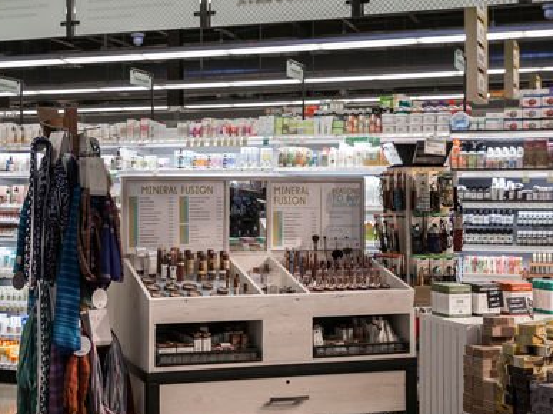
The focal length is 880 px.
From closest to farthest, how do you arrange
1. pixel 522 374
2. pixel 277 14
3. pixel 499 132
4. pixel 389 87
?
pixel 522 374
pixel 277 14
pixel 499 132
pixel 389 87

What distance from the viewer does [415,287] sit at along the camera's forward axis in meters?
6.01

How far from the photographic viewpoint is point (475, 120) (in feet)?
30.8

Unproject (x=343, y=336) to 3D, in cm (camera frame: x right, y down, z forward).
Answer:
(38, 74, 508)

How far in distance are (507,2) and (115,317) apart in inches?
132

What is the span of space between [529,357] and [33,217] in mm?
2609

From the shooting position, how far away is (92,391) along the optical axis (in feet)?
15.0

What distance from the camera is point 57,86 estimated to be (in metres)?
16.3

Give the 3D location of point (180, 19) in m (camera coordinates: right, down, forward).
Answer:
(-0.74, -1.46, 6.74)

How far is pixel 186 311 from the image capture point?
4659 millimetres

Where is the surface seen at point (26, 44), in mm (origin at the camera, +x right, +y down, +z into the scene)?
(-6122, -3973, 21030)

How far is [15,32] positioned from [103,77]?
1440 centimetres

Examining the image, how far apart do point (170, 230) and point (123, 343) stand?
725 mm

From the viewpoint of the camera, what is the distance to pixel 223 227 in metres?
5.30

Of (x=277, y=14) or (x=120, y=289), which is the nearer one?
(x=120, y=289)

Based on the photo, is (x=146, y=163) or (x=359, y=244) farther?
(x=146, y=163)

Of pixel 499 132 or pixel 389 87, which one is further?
pixel 389 87

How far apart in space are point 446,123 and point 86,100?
1661cm

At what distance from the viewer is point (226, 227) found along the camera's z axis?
530 centimetres

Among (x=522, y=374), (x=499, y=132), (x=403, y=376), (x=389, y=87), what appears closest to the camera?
(x=522, y=374)

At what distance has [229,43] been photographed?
1044 centimetres

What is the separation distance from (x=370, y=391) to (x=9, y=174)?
607 centimetres

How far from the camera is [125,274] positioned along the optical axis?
5132mm
